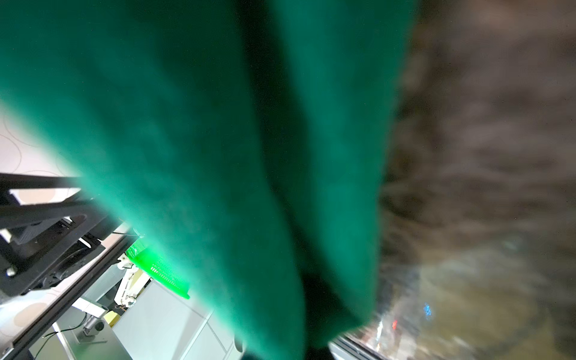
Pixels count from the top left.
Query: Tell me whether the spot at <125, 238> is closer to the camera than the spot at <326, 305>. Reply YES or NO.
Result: NO
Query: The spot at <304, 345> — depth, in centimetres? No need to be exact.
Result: 7 cm
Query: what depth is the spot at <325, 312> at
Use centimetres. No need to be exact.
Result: 8 cm
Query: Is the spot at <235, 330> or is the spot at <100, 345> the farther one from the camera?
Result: the spot at <100, 345>
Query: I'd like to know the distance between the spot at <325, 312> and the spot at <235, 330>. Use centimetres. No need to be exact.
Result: 3 cm
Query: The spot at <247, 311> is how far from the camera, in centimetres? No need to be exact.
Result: 6 cm
